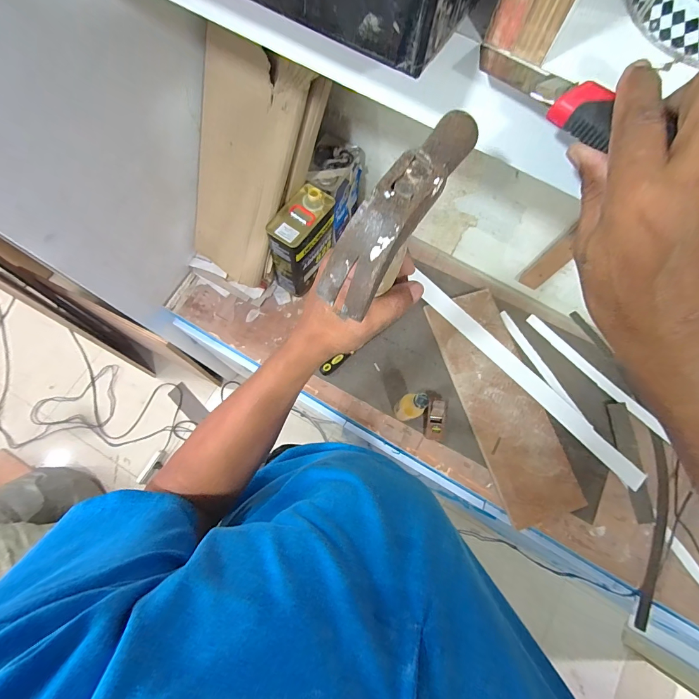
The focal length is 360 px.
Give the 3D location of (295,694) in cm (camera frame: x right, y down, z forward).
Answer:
(-2.4, 15.6, 16.0)

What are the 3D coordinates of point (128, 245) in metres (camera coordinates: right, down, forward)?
(-0.497, -0.235, 0.800)

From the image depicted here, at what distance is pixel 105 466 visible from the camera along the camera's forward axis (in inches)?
64.44

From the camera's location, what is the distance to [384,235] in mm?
183

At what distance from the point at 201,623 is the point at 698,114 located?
346mm

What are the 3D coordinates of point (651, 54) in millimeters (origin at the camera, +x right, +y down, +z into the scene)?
(191, -187, 225)

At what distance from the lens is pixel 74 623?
17.1cm

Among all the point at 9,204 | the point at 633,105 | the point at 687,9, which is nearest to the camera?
the point at 633,105

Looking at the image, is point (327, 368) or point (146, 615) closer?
point (146, 615)

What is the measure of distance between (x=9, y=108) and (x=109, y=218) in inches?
9.69

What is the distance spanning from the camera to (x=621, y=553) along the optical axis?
2.903 ft

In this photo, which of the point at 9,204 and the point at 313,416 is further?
the point at 313,416

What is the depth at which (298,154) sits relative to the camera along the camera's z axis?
0.735 m

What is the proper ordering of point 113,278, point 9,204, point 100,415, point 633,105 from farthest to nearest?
point 100,415 > point 113,278 > point 9,204 > point 633,105

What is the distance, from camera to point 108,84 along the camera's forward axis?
1.881 ft

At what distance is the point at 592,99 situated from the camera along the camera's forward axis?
0.198m

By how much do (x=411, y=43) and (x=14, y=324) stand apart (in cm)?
241.7

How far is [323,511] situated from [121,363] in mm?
1851

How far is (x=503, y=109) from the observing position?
0.817ft

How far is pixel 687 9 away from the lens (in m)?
0.207

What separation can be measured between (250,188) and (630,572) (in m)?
1.277

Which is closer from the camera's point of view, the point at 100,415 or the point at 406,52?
the point at 406,52

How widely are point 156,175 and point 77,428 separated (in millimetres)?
1560
